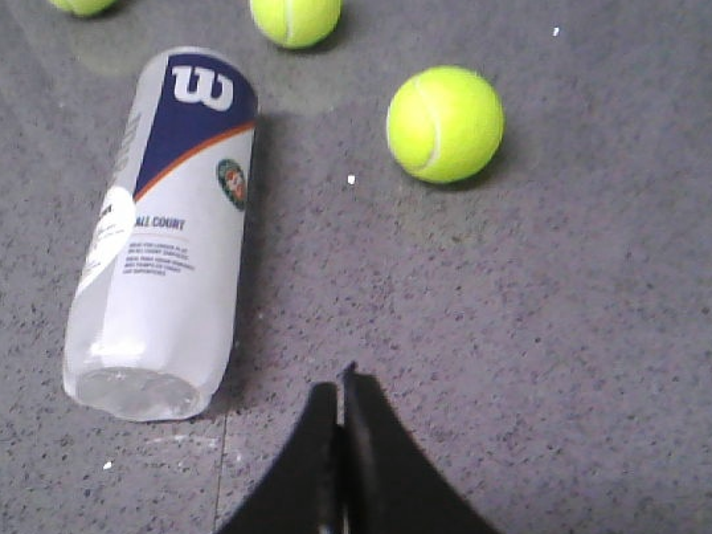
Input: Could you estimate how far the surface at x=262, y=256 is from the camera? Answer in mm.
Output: The surface at x=262, y=256 sits about 363 mm away.
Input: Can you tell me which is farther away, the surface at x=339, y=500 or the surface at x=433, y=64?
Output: Farther: the surface at x=433, y=64
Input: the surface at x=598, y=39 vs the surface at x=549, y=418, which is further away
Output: the surface at x=598, y=39
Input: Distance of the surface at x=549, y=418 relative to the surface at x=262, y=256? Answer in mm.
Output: Just about 172 mm.
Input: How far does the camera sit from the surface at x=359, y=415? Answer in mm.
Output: 98 mm.
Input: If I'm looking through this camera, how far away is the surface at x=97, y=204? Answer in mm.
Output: Roughly 402 mm from the viewpoint.
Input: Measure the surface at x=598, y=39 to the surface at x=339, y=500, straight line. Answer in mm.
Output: Close to 439 mm.
